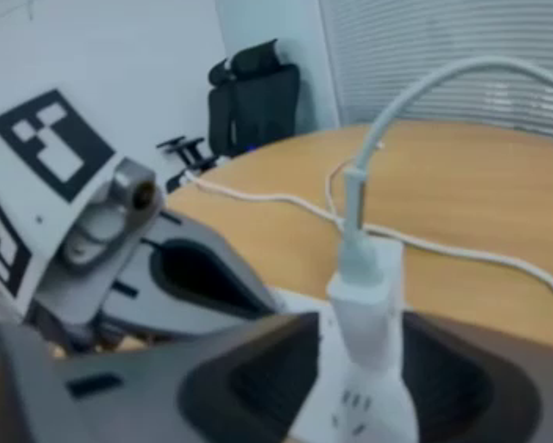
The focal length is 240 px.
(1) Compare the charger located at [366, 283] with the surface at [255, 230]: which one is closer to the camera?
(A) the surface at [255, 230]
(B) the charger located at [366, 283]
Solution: (B) the charger located at [366, 283]
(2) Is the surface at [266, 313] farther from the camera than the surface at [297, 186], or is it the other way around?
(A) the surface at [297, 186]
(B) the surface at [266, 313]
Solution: (A) the surface at [297, 186]
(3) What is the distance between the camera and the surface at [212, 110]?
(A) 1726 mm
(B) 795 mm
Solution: (A) 1726 mm
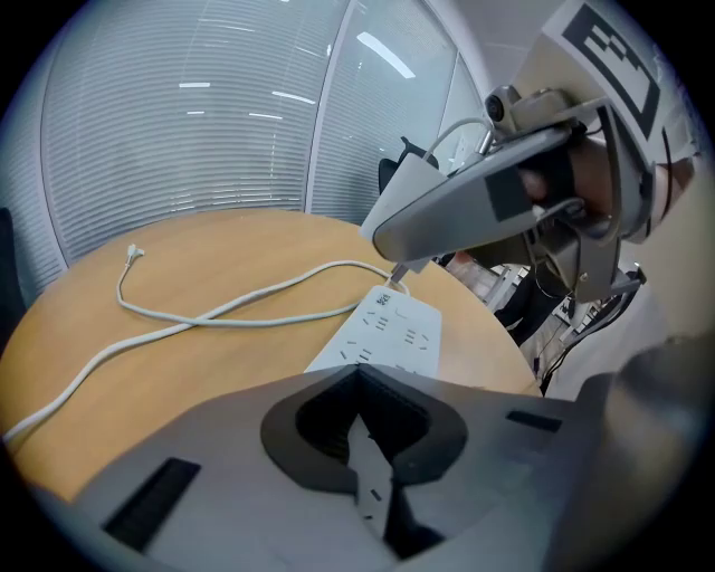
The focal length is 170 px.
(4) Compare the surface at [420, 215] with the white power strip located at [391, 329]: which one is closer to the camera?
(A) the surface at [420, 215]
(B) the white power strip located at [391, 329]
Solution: (A) the surface at [420, 215]
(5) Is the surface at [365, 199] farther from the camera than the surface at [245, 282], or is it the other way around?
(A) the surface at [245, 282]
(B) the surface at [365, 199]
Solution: (B) the surface at [365, 199]
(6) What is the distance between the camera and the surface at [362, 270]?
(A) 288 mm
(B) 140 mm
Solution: (A) 288 mm
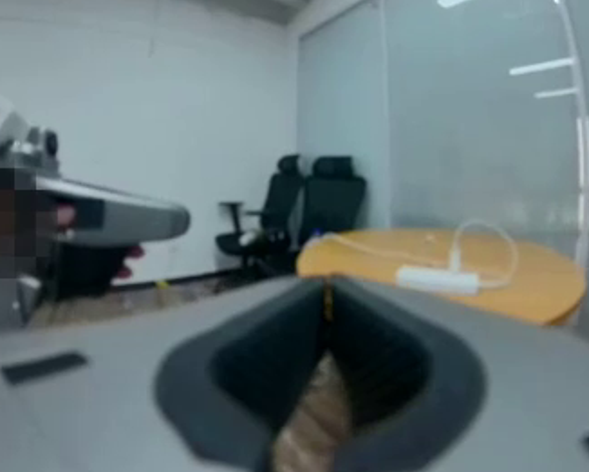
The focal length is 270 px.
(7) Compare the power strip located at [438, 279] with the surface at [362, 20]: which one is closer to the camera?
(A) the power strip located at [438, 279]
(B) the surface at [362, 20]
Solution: (A) the power strip located at [438, 279]
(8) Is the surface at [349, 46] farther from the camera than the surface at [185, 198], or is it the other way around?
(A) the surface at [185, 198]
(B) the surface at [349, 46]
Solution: (A) the surface at [185, 198]
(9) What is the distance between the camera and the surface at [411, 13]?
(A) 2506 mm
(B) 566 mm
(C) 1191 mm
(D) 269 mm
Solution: (C) 1191 mm
